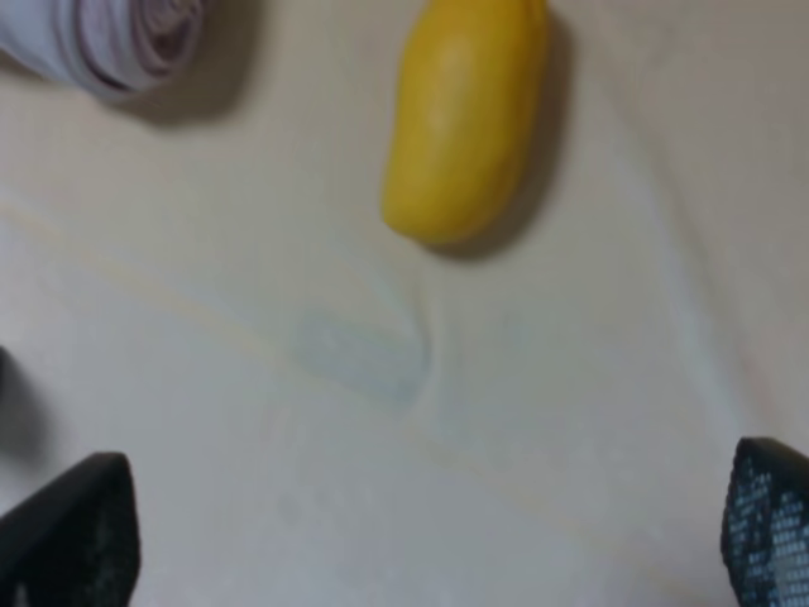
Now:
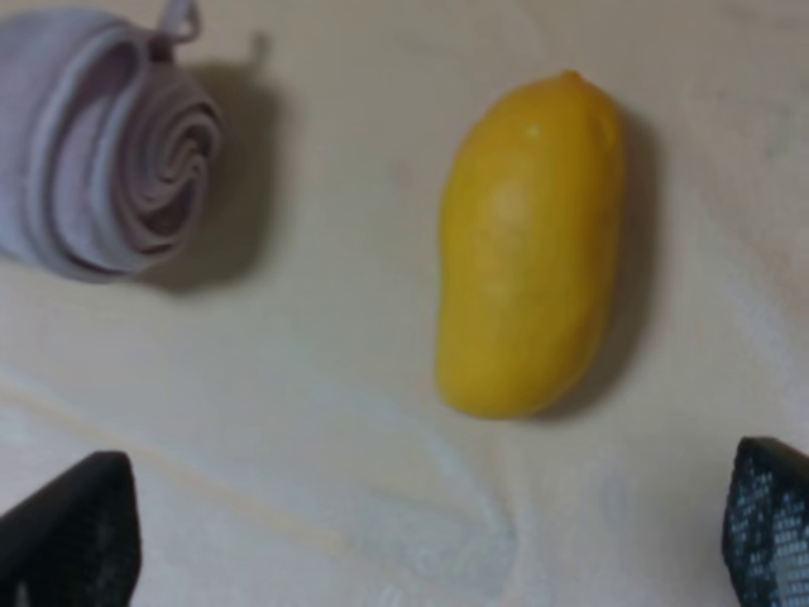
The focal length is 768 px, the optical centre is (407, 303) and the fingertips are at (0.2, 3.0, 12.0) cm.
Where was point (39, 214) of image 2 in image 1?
[68, 8]
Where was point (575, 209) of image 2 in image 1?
[507, 62]
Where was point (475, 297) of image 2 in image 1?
[422, 126]
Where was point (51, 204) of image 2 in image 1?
[81, 4]
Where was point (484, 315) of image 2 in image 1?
[428, 141]
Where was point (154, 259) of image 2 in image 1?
[156, 80]
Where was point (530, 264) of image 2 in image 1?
[468, 100]
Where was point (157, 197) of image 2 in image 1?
[163, 22]
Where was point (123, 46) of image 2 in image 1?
out of view
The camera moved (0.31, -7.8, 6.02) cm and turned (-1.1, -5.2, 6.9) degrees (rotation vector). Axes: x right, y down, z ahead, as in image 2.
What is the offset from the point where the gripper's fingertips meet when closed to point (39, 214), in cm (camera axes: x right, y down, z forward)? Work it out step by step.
Same point in image 1: (68, 8)
Lens distortion: small
Without the rotation = (68, 8) rotated by (1.1, 5.2, -6.9) degrees = (114, 40)
Disparity in y = 40 - 214 = -174 px
Pixels from centre = 40 - 303 = -263 px
Depth = (focal length × move down - pixels from centre × move ahead) / disparity = (768 × (-7.8) - (-263) × 6.02) / (-174) = (-5990.4 - (-1583.26)) / (-174) = -4407.14 / (-174) = 25.3 cm
Right of the camera = (x - centre x) × depth / focal length = (39 - 407) × 25.3 / 768 = -12.1 cm
Down from the camera = (y - centre y) × depth / focal length = (214 - 303) × 25.3 / 768 = -2.9 cm
From the fingertips = (right, down, depth) - fingertips = (-12.1, -2.9, 25.3) - (0.2, 3.0, 12.0) = (-12.3, -5.9, 13.3) cm
Between the fingers? no
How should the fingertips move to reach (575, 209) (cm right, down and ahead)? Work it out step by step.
Same point in image 1: (507, 62)
Lens distortion: small
Without the rotation = (507, 62) rotated by (1.1, 5.2, -6.9) degrees = (548, 27)
Disparity in y = 27 - 209 = -182 px
Pixels from centre = 27 - 303 = -276 px
Depth = (focal length × move down - pixels from centre × move ahead) / disparity = (768 × (-7.8) - (-276) × 6.02) / (-182) = (-5990.4 - (-1661.52)) / (-182) = -4328.88 / (-182) = 23.8 cm
Right of the camera = (x - centre x) × depth / focal length = (575 - 407) × 23.8 / 768 = 5.2 cm
Down from the camera = (y - centre y) × depth / focal length = (209 - 303) × 23.8 / 768 = -2.9 cm
From the fingertips = (right, down, depth) - fingertips = (5.2, -2.9, 23.8) - (0.2, 3.0, 12.0) = (5.0, -5.9, 11.8) cm
Between the fingers? no
